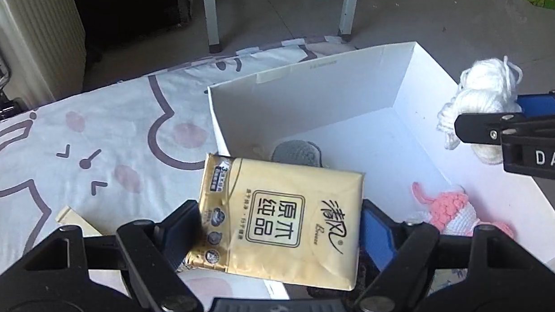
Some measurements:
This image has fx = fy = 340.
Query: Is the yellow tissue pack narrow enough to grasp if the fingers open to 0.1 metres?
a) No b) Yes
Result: b
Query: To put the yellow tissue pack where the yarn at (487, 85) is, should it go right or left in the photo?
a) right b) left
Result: a
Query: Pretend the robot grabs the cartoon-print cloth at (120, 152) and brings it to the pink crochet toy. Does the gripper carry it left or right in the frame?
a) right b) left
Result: a
